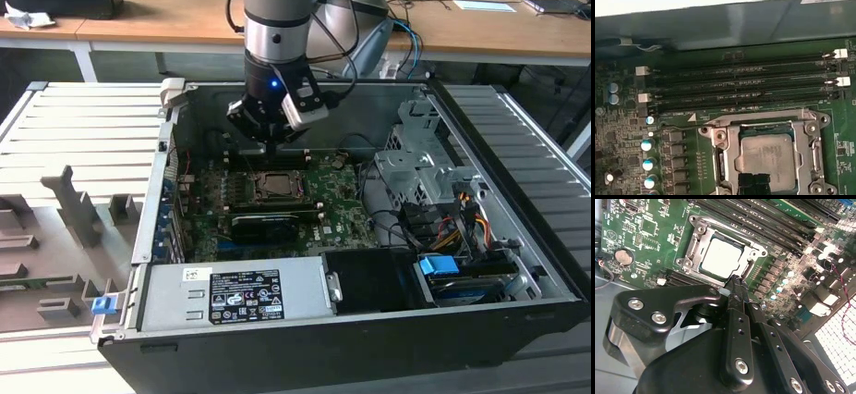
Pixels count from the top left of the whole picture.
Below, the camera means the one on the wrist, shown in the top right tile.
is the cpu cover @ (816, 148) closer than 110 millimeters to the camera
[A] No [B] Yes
A
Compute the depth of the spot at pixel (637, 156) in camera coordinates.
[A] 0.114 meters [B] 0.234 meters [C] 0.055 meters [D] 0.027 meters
B
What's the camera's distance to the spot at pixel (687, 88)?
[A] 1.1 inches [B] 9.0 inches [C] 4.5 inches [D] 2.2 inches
B
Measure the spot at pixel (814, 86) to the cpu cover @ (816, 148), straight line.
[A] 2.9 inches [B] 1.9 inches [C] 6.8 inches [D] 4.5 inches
B
